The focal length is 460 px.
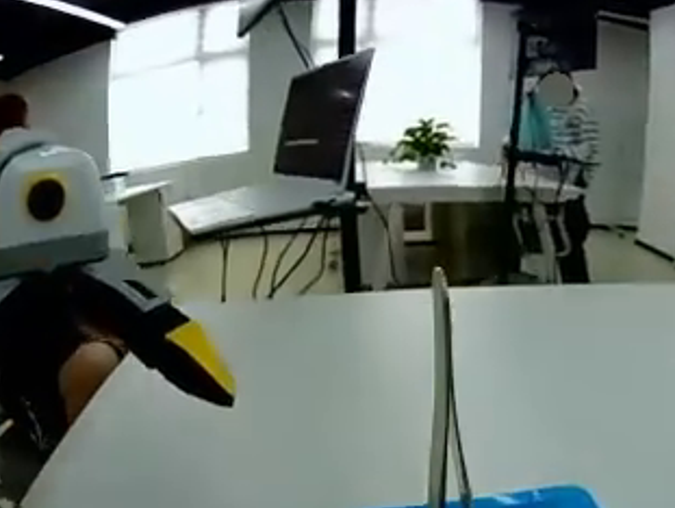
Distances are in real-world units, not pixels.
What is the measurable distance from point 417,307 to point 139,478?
39.0cm

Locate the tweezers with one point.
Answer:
[448, 422]

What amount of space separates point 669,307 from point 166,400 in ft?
2.082

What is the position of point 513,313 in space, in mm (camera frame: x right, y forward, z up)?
(214, 528, -71)

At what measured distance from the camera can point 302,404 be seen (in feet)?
1.220

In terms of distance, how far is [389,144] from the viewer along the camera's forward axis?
4.241m

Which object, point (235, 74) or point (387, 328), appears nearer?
point (387, 328)

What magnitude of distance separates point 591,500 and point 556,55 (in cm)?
176.9

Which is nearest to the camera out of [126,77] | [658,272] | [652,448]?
[652,448]

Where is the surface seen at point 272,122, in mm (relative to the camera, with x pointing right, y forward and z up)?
(-679, 4364, 1284)

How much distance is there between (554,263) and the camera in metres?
2.129

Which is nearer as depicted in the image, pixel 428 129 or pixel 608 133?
pixel 428 129

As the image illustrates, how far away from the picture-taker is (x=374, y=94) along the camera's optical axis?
13.648 ft

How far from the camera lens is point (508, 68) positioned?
4.001m

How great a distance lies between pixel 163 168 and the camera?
4.499 metres

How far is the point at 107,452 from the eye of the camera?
0.322m

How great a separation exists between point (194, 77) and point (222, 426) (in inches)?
183.19

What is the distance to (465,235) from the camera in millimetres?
2807
